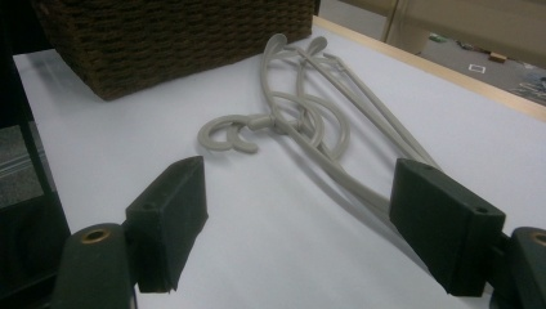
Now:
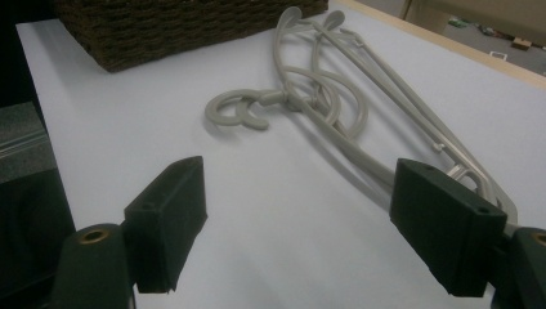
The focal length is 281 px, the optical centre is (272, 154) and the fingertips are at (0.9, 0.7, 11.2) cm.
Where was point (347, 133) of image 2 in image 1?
[330, 155]
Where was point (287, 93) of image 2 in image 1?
[274, 117]
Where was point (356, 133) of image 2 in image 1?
[338, 154]
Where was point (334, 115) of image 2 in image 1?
[318, 137]
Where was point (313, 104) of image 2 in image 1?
[299, 128]
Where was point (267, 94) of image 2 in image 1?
[255, 119]
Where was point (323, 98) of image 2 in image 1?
[308, 121]
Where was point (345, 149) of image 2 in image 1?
[329, 170]
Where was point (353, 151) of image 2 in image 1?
[337, 171]
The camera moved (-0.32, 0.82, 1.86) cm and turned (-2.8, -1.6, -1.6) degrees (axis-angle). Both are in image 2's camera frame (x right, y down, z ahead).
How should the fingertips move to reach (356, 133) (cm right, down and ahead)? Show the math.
Match in image 1: (338, 154)
Lens distortion: small
Corrected for the turn = (338, 154) rotated by (2.8, 1.6, 1.6) degrees = (347, 142)
Parallax in x = 347 - 356 = -9 px, too small to triangulate
Depth by eye ~ 26.8 cm
Right of the camera = (x - centre x) * depth / focal length = (356 - 272) * 26.8 / 281 = 8.0 cm
Down from the camera = (y - centre y) * depth / focal length = (133 - 154) * 26.8 / 281 = -2.0 cm
Offset = (right, down, depth) - fingertips = (8.0, -2.0, 26.8) - (0.9, 0.7, 11.2) = (7.1, -2.7, 15.6) cm
Between the fingers? no
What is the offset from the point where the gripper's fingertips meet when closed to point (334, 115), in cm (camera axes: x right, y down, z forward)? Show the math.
Match in image 1: (318, 137)
Lens distortion: small
Corrected for the turn = (318, 137) rotated by (2.8, 1.6, 1.6) degrees = (327, 124)
Parallax in y = 124 - 115 = 9 px, too small to triangulate
Depth by eye ~ 26.8 cm
Right of the camera = (x - centre x) * depth / focal length = (334 - 272) * 26.8 / 281 = 5.9 cm
Down from the camera = (y - centre y) * depth / focal length = (115 - 154) * 26.8 / 281 = -3.7 cm
Offset = (right, down, depth) - fingertips = (5.9, -3.7, 26.8) - (0.9, 0.7, 11.2) = (5.0, -4.4, 15.6) cm
Between the fingers? no
